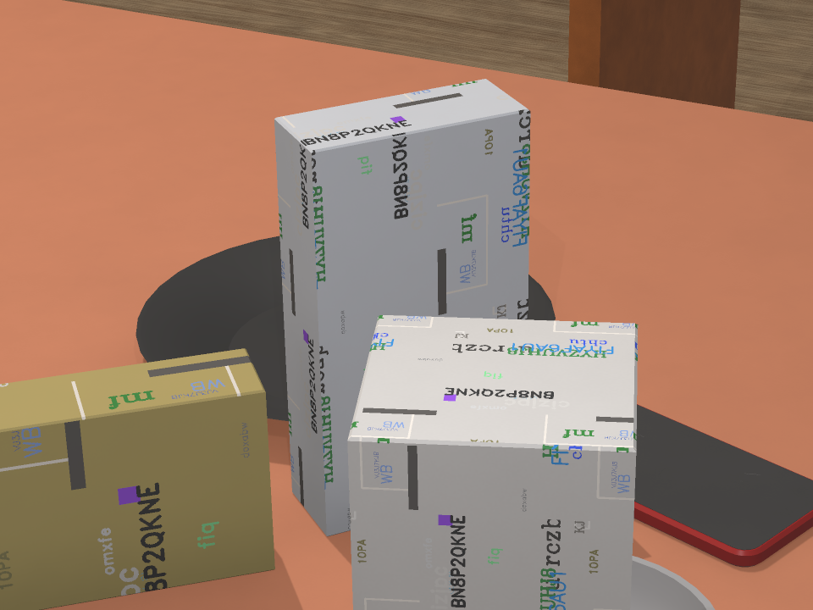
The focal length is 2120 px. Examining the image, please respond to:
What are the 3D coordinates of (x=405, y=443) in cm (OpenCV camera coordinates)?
(0.0, 3.5, 54.0)

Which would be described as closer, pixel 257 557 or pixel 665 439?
pixel 257 557

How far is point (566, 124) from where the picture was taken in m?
1.294

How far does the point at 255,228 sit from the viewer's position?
1169mm

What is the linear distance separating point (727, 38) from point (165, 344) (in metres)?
1.598

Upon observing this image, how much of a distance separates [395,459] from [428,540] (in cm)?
2.5

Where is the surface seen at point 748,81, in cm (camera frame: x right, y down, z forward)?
(52.3, -34.1, 324.4)

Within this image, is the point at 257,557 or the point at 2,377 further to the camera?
the point at 2,377

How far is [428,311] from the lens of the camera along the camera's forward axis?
34.17 inches

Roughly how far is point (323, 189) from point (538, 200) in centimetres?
38.9

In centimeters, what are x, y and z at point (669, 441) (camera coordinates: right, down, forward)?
(11.7, 6.1, 94.4)

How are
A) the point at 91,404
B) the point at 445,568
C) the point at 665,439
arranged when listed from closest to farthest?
the point at 445,568 < the point at 91,404 < the point at 665,439

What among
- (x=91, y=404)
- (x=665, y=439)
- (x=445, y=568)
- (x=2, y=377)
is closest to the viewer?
(x=445, y=568)

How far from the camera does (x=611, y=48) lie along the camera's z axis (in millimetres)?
2151

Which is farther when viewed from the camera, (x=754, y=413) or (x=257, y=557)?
(x=754, y=413)

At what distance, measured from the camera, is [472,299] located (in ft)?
2.871

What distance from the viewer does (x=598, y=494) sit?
54.1 cm

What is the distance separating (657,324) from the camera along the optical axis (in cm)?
106.0

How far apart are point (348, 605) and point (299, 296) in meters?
0.126

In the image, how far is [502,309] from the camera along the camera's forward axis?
0.884m

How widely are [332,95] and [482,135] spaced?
511 mm

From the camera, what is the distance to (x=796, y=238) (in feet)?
3.762

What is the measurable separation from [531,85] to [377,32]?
7.011 ft
